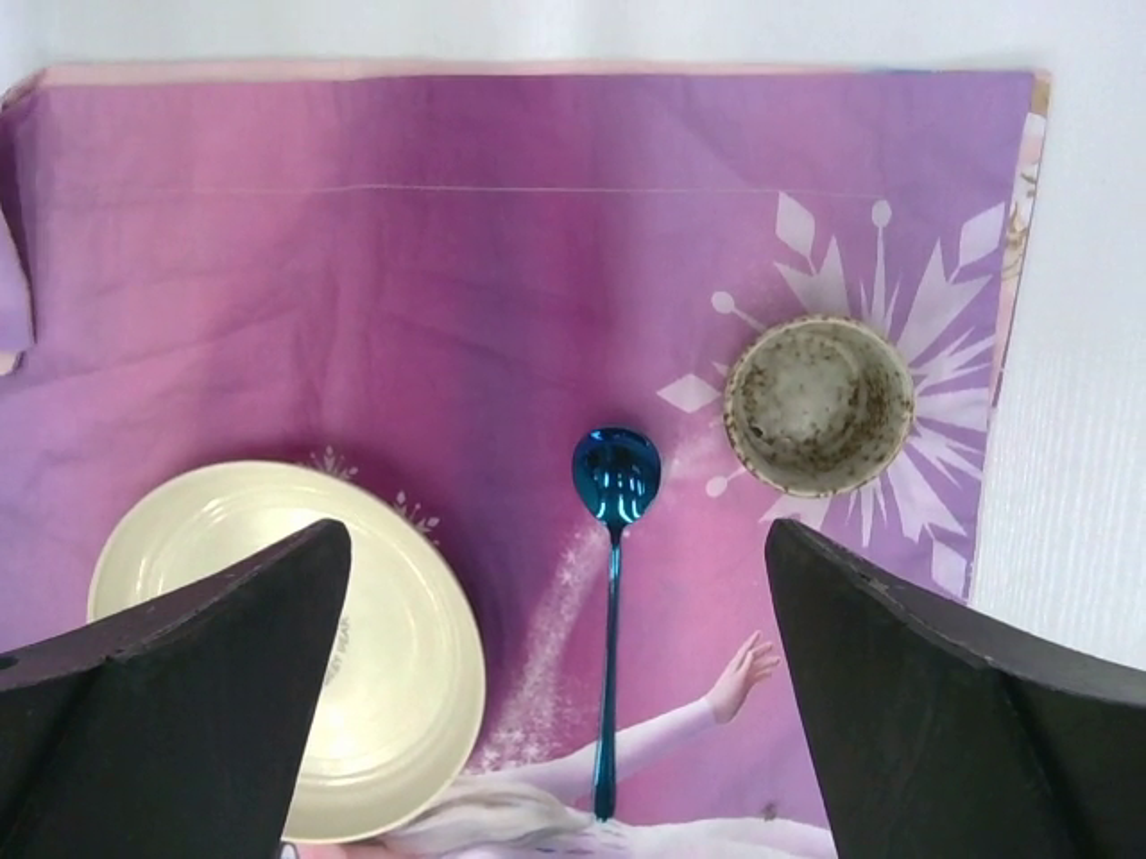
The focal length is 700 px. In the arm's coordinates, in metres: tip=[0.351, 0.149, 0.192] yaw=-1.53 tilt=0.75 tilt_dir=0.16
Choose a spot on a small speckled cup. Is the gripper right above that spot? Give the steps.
Small speckled cup: pixel (821, 392)
Where the gripper would land: (598, 438)
Error right in the picture: about 0.095 m
Error up in the picture: about 0.019 m
Picture right, in the arm's axes = (cos(yaw), sin(yaw)) = (cos(-1.53), sin(-1.53)) = (0.041, -0.999)
Picture up, in the arm's axes = (-sin(yaw), cos(yaw)) = (0.999, 0.041)
Move = error right * picture right + error up * picture up = 0.095 * (0.041, -0.999) + 0.019 * (0.999, 0.041) = (0.023, -0.094) m
Target = tip + move = (0.351, 0.149) + (0.023, -0.094) = (0.374, 0.055) m
Distance to move = sqrt(0.023^2 + (-0.094)^2) = 0.097 m
Lined up (within 0.02 m)? 0.097 >= 0.02, so no
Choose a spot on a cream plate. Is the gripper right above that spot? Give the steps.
Cream plate: pixel (396, 725)
Where the gripper would land: (598, 438)
Error right in the picture: about -0.102 m
Error up in the picture: about -0.152 m
Picture right, in the arm's axes = (cos(yaw), sin(yaw)) = (cos(-1.53), sin(-1.53)) = (0.041, -0.999)
Picture up, in the arm's axes = (-sin(yaw), cos(yaw)) = (0.999, 0.041)
Move = error right * picture right + error up * picture up = -0.102 * (0.041, -0.999) + (-0.152) * (0.999, 0.041) = (-0.156, 0.096) m
Target = tip + move = (0.351, 0.149) + (-0.156, 0.096) = (0.195, 0.245) m
Distance to move = sqrt((-0.156)^2 + 0.096^2) = 0.183 m
Lined up (within 0.02 m)? 0.183 >= 0.02, so no
